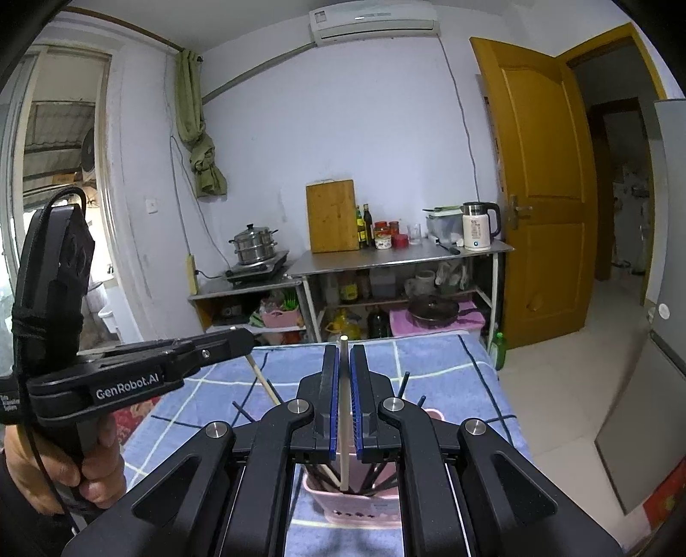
deeper object, the spot at pixel column 160, row 274 vs the spot at pixel column 490, row 180: spot at pixel column 490, row 180
est. distance the spot at pixel column 218, row 77 to the spot at pixel column 490, row 180 (meters): 2.0
the spot at pixel column 414, row 382 depth (from camera) (meters): 0.5
straight-line distance the spot at pixel column 215, row 179 to the spot at pixel column 338, row 258 (meters): 1.0
